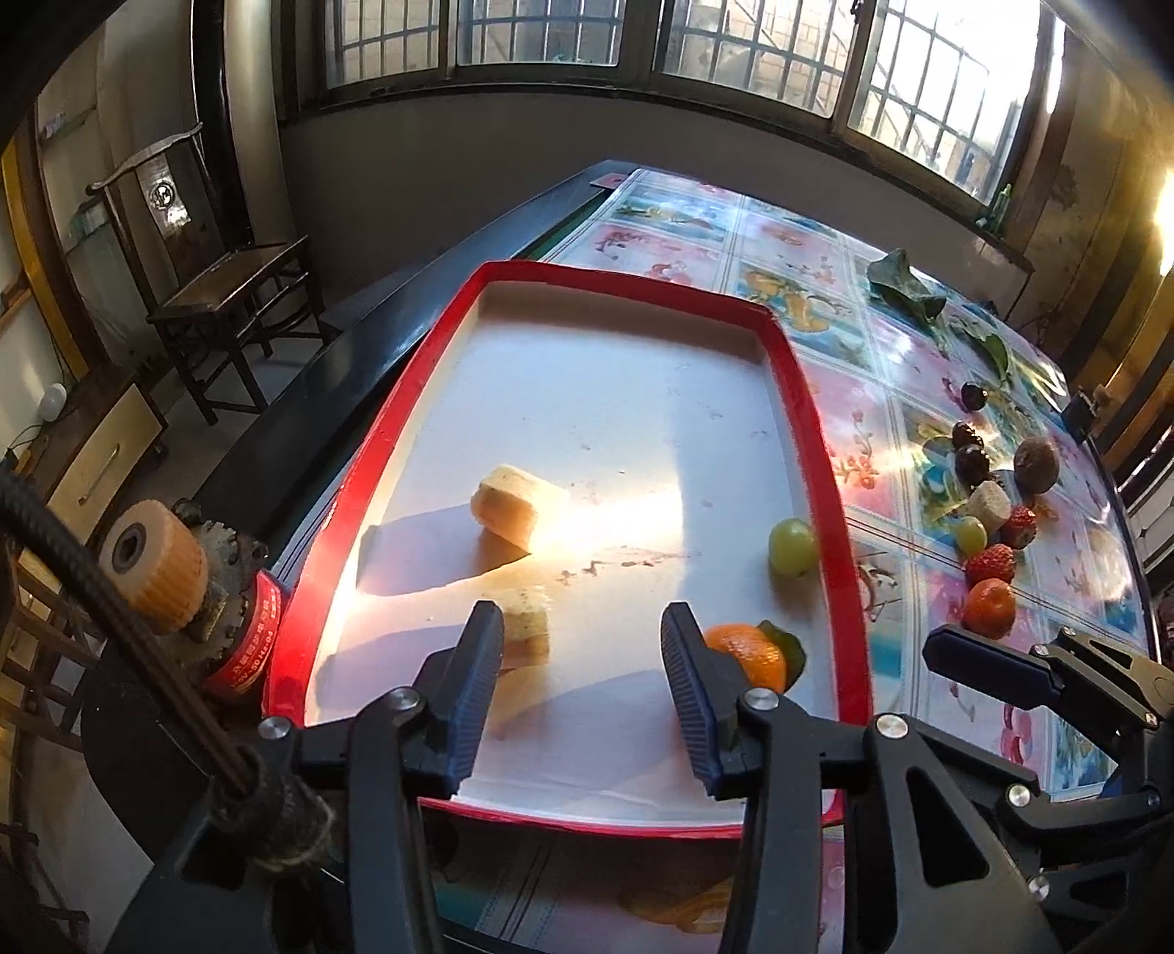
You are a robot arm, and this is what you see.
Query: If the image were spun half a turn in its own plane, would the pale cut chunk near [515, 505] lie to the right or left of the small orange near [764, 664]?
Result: right
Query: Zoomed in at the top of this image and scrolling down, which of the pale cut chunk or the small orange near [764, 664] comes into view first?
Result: the pale cut chunk
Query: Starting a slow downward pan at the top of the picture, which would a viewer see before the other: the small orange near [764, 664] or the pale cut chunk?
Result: the pale cut chunk
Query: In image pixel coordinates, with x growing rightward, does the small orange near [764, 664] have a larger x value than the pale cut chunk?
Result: yes
